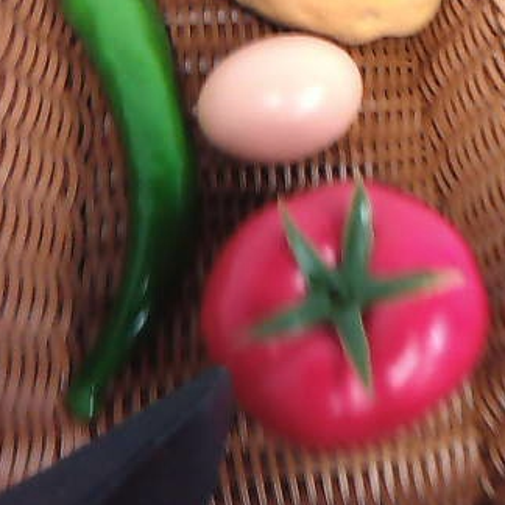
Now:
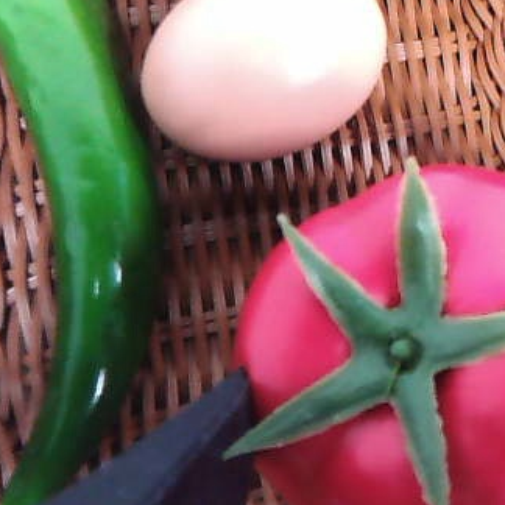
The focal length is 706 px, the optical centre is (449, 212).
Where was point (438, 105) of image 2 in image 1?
[396, 143]
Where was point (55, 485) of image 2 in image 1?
[111, 371]
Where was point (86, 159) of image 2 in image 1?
[156, 154]
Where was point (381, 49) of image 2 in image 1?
[357, 101]
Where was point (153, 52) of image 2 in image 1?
[207, 89]
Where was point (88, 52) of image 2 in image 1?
[163, 86]
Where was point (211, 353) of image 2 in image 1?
hidden
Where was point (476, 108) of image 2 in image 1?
[422, 148]
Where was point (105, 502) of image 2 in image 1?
on the gripper
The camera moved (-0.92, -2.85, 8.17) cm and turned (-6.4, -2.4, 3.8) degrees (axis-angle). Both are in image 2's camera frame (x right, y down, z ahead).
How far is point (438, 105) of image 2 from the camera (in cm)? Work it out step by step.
Match in image 1: (396, 143)
Lens distortion: small
Without the rotation = (396, 143) rotated by (6.4, 2.4, -3.8) degrees = (418, 65)
Shift in y = 65 - 105 = -40 px
Pixels from centre = 65 - 212 = -147 px
Depth = (focal length * move down - pixels from centre * move ahead) / shift = (706 * (-2.85) - (-147) * 8.17) / (-40) = (-2012.1 - (-1200.99)) / (-40) = -811.11 / (-40) = 20.3 cm
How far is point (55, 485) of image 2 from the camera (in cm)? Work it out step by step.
Match in image 1: (111, 371)
Lens distortion: small
Without the rotation = (111, 371) rotated by (6.4, 2.4, -3.8) degrees = (161, 308)
Shift in y = 308 - 485 = -177 px
Pixels from centre = 308 - 212 = 96 px
Depth = (focal length * move down - pixels from centre * move ahead) / shift = (706 * (-2.85) - 96 * 8.17) / (-177) = (-2012.1 - 784.32) / (-177) = -2796.42 / (-177) = 15.8 cm
